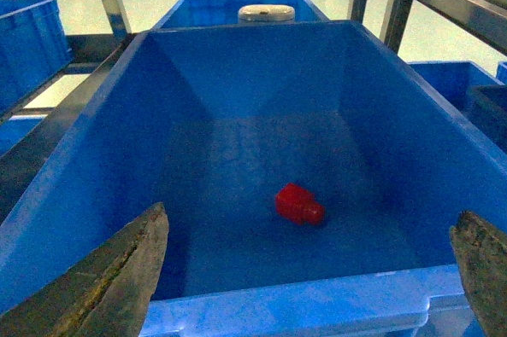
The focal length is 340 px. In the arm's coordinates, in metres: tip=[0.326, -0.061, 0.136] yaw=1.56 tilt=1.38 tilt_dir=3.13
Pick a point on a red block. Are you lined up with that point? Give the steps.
Red block: pixel (297, 205)
Where the gripper would land if it went straight down: (299, 325)
Gap right in the picture ≈ 0.008 m
Gap up in the picture ≈ 0.197 m
Picture right, in the arm's axes = (cos(yaw), sin(yaw)) = (cos(1.56), sin(1.56)) = (0.011, 1.000)
Picture up, in the arm's axes = (-sin(yaw), cos(yaw)) = (-1.000, 0.011)
Move = gap right × picture right + gap up × picture up = 0.008 × (0.011, 1.000) + 0.197 × (-1.000, 0.011) = (-0.197, 0.010) m
Target = tip + move = (0.326, -0.061) + (-0.197, 0.010) = (0.129, -0.051) m
Distance to move = √((-0.197)² + 0.010²) = 0.197 m
Lined up (within 0.02 m)? 0.197 ≥ 0.02, so no
